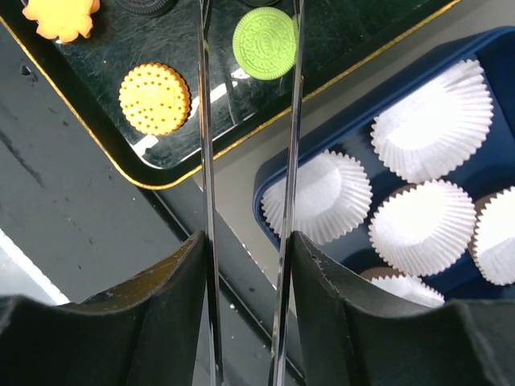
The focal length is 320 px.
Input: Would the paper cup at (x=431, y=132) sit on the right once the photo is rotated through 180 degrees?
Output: No.
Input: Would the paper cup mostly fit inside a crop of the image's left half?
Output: No.
